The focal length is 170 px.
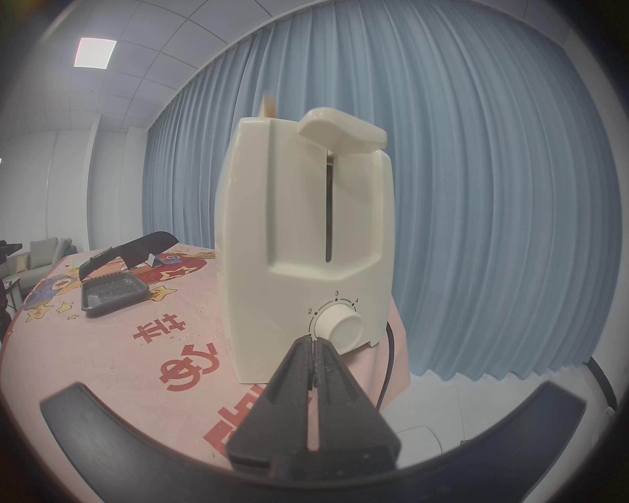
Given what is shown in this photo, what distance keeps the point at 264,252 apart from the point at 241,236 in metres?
0.014

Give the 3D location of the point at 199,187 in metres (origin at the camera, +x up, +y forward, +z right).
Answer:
(0.598, 1.362, -1.082)

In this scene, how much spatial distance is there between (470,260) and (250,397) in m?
0.920

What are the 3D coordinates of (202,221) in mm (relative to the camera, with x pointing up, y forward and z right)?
(279, 1401, -1042)

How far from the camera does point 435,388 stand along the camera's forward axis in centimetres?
68.9

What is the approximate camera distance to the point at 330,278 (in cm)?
9.6

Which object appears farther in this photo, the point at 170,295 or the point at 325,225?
the point at 170,295

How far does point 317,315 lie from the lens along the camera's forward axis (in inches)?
3.73

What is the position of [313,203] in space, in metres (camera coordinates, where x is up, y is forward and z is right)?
(0.026, 0.090, 0.000)

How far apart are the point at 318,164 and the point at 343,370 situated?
101mm

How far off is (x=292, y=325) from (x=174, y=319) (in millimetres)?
157

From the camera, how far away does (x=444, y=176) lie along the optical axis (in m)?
0.609

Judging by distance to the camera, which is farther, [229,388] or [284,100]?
[284,100]

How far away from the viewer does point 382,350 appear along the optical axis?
0.152 meters

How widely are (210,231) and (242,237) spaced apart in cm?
151.3

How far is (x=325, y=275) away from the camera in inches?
3.80

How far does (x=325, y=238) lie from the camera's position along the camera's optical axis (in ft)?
0.315

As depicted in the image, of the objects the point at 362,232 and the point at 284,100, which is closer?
the point at 362,232

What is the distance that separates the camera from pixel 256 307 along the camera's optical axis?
0.273 feet

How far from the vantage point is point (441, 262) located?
2.219ft

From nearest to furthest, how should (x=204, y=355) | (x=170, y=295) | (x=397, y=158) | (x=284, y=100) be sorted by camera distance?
(x=204, y=355)
(x=170, y=295)
(x=397, y=158)
(x=284, y=100)

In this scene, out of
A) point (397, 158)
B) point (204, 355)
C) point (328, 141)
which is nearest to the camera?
point (328, 141)

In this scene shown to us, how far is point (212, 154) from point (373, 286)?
165.1 centimetres
